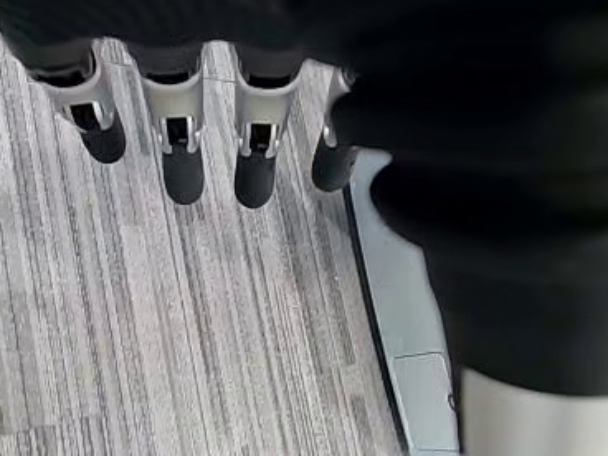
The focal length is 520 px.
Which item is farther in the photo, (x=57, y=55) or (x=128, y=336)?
(x=128, y=336)

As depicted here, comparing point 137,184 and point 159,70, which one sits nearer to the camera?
point 159,70

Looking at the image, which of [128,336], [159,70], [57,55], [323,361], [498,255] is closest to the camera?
[498,255]

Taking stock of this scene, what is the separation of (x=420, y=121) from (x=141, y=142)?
26.85 inches

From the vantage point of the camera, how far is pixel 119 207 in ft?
2.150

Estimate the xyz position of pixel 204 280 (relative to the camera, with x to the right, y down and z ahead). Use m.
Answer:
(-0.137, 0.071, 0.691)

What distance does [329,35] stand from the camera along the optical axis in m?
0.072

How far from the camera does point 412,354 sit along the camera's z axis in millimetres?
773

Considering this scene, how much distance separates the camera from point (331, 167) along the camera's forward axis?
6.10 inches

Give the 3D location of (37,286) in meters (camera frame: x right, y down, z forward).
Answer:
(-0.312, 0.067, 0.568)

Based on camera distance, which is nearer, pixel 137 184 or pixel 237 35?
pixel 237 35

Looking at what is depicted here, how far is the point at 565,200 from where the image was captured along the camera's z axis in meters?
0.063

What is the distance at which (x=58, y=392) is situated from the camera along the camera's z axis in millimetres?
545

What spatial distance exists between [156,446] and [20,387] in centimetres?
17.6

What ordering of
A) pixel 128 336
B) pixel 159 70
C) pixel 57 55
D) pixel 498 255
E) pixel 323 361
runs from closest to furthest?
pixel 498 255
pixel 57 55
pixel 159 70
pixel 128 336
pixel 323 361

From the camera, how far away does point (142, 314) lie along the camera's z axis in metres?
0.629

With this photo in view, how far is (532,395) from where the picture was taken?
0.241 ft

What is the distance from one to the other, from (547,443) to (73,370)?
590 millimetres

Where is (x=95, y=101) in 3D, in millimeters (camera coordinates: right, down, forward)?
(-56, -34, 138)

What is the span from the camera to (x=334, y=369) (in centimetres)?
77.3

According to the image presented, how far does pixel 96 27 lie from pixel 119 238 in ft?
1.952

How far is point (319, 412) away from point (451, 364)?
0.690m

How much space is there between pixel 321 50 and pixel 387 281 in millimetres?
756
